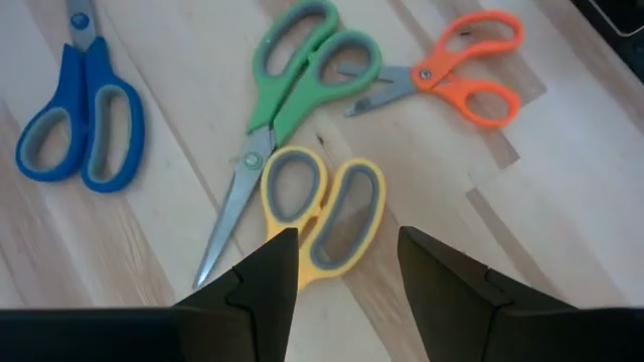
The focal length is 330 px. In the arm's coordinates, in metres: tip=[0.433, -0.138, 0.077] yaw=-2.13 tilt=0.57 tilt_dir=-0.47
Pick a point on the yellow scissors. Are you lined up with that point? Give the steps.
Yellow scissors: pixel (322, 217)
Spot straight below the gripper: (350, 248)
Error right in the image ≈ -0.017 m
Error up in the image ≈ 0.018 m
Image right, in the arm's axes = (cos(yaw), sin(yaw)) = (cos(-2.13), sin(-2.13)) = (-0.531, -0.848)
Image up, in the arm's axes = (-sin(yaw), cos(yaw)) = (0.848, -0.531)
Move = error right × image right + error up × image up = -0.017 × (-0.531, -0.848) + 0.018 × (0.848, -0.531) = (0.024, 0.005) m
Goal = tip + move = (0.433, -0.138) + (0.024, 0.005) = (0.457, -0.133) m
Length of the move = √(0.024² + 0.005²) = 0.025 m
Lined up (within 0.02 m)? 0.025 ≥ 0.02, so no
